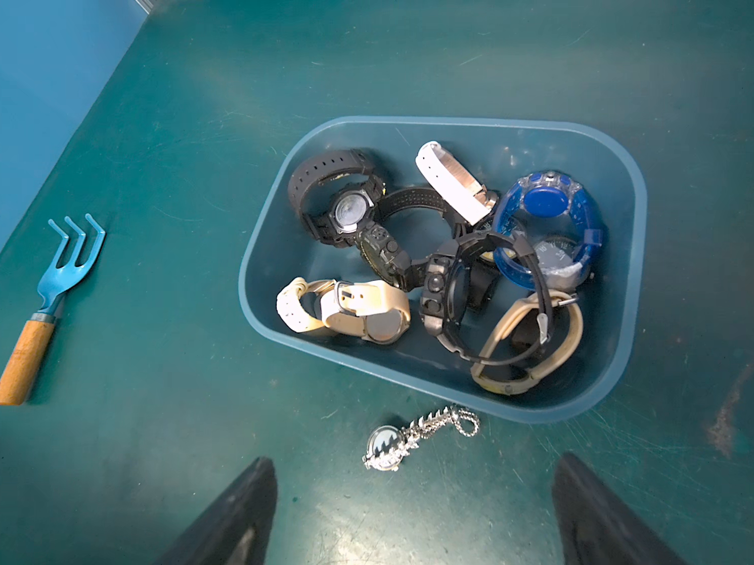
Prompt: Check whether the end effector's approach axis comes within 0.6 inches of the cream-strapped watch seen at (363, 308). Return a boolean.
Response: false

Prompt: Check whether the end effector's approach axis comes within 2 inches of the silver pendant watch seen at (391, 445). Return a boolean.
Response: false

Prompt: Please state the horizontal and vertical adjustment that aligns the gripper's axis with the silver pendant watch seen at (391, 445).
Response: It's 0.4 inches left and 4.0 inches down in the gripper's frame.

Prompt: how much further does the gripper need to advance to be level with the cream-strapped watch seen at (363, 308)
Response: Something like 5.0 inches.

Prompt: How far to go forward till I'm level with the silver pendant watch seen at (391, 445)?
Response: 4.0 inches from the fingertips.

